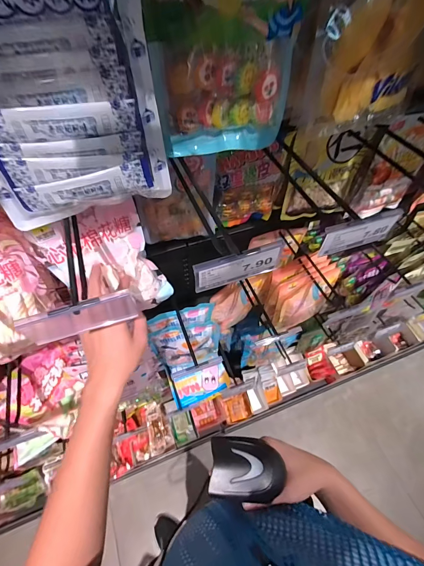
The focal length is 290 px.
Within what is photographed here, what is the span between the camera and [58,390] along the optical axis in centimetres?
62.5

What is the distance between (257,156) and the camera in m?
0.545

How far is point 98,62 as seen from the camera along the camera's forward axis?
23.2 cm

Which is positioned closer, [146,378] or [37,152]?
[37,152]

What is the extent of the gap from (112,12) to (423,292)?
1.424m

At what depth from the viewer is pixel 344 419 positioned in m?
1.349

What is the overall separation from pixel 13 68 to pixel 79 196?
0.368 feet

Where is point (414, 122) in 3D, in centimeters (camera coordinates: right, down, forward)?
(38.6, -30.7, 55.1)

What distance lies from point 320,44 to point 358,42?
0.039 meters

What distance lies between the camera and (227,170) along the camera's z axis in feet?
1.825

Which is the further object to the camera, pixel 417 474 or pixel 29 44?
pixel 417 474

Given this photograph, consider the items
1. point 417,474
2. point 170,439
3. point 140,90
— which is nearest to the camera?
point 140,90

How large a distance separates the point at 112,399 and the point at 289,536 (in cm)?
25.0

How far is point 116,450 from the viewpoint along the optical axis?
107.4cm

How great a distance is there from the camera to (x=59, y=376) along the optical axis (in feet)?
2.056

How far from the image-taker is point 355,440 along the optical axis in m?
1.311

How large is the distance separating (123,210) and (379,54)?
1.223ft

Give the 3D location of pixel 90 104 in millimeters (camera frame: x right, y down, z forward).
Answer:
(-106, -155, 251)

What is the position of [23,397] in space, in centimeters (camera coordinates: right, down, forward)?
(-38.2, 23.1, 58.4)

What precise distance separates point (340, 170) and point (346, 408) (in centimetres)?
117.4

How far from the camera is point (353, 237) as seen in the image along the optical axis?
1.121ft

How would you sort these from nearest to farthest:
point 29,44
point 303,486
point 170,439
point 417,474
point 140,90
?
1. point 29,44
2. point 140,90
3. point 303,486
4. point 170,439
5. point 417,474

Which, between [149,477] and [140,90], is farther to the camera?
[149,477]
